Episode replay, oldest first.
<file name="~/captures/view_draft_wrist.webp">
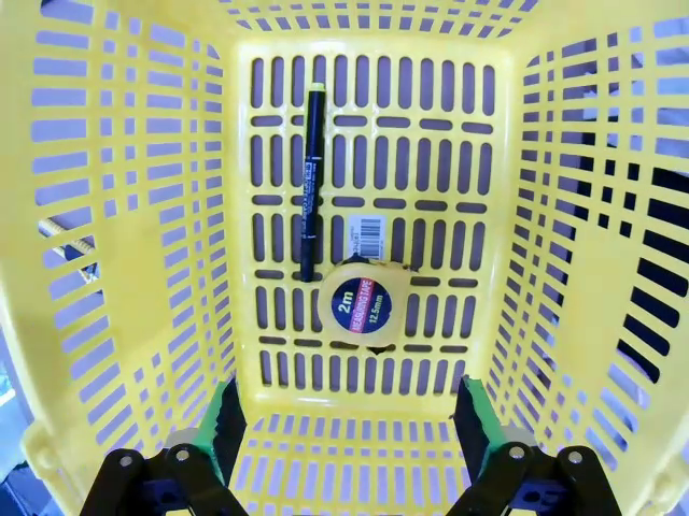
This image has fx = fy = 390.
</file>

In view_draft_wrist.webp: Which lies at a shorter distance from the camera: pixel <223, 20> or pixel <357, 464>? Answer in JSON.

{"answer": "pixel <223, 20>"}

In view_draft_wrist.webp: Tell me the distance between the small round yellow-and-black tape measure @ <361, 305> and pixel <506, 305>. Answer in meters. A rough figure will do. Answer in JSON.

{"answer_m": 0.10}

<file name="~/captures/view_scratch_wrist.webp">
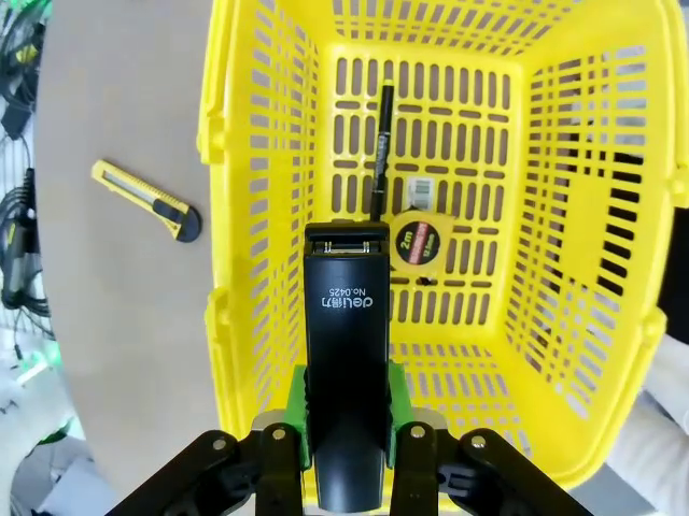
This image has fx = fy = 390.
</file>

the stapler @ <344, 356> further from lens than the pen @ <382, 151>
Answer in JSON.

{"answer": false}

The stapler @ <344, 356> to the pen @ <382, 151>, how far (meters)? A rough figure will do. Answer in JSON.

{"answer_m": 0.25}

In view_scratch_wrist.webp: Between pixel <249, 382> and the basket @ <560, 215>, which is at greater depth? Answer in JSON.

{"answer": "basket @ <560, 215>"}

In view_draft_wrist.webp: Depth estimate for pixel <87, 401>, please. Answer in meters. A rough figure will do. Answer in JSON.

{"answer_m": 0.13}

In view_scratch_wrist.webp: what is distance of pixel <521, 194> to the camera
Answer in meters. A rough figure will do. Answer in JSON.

{"answer_m": 0.33}

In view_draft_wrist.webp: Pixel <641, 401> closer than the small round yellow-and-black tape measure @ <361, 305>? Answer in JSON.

{"answer": true}

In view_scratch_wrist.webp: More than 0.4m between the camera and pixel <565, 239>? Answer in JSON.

{"answer": false}

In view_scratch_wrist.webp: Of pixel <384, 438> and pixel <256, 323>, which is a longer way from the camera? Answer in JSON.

{"answer": "pixel <256, 323>"}

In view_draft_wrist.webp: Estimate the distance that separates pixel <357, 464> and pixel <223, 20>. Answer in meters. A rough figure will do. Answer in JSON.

{"answer_m": 0.30}

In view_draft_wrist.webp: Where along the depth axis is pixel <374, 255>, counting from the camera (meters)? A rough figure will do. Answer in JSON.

{"answer_m": 0.26}

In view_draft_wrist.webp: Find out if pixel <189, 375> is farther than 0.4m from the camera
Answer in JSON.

{"answer": false}

